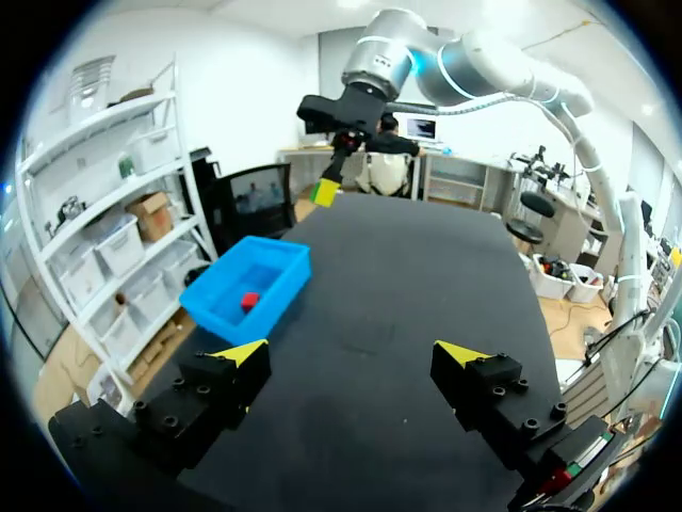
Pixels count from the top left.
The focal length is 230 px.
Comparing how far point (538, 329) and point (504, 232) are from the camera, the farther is point (504, 232).
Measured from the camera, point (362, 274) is 48 cm away.
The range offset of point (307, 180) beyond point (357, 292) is 285 cm.
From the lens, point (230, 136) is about 175 cm away.
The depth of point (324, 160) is 315 cm.
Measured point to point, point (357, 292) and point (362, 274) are 6 cm apart.
